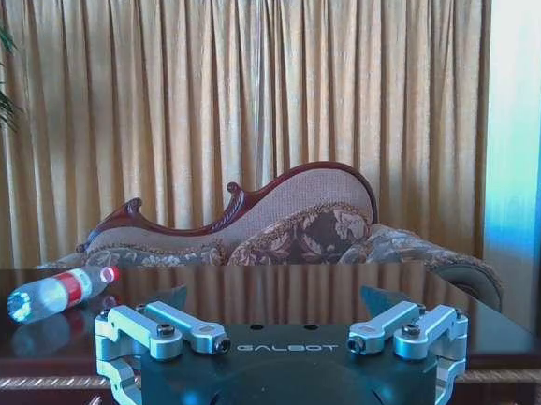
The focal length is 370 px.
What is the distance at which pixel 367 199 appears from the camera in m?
2.08

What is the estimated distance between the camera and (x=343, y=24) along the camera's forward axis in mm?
2586

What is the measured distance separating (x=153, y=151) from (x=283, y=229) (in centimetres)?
126.4

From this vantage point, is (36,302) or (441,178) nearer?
(36,302)

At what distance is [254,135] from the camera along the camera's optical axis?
257.7 cm

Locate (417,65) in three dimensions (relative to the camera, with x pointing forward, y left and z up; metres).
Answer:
(2.632, -1.043, 0.976)

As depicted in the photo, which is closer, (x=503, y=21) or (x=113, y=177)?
(x=503, y=21)

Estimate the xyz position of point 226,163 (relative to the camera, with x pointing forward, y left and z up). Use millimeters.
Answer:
(2582, 314, 277)

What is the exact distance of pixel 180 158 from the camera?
8.406 ft

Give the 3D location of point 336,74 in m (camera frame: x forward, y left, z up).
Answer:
(2.615, -0.465, 0.908)

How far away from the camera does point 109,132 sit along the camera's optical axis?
254.5 cm

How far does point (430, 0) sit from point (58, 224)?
308.1cm

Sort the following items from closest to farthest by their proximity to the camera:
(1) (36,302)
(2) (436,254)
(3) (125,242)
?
(1) (36,302) < (2) (436,254) < (3) (125,242)

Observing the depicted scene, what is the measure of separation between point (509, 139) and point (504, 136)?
0.06 m

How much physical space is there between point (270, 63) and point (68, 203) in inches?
69.18

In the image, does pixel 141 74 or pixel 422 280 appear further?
pixel 141 74

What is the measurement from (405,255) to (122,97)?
2.13 metres

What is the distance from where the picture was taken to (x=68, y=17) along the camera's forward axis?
2.45 metres

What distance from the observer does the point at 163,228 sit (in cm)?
208.6

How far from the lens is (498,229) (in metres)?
2.16

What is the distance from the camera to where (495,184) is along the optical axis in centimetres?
219.2

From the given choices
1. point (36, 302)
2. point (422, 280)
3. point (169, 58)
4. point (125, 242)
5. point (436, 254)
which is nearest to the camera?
point (36, 302)

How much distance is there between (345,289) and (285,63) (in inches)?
85.99
